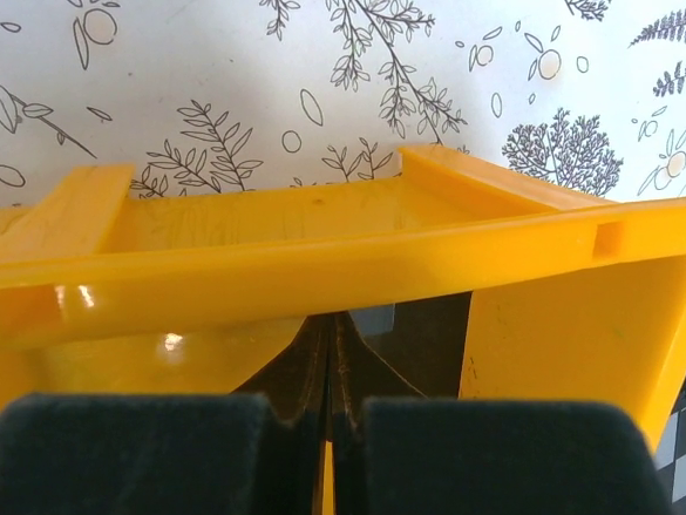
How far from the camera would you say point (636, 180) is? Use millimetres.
I'd estimate 185 mm.
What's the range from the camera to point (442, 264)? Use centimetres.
I'd say 7.4 cm.
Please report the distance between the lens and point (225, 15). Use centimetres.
It's roughly 11.7 cm from the lens.
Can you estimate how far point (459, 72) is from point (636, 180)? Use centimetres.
Looks like 9.5 cm.
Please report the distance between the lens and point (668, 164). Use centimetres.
Maybe 18.8 cm.
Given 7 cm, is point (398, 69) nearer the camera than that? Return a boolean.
false
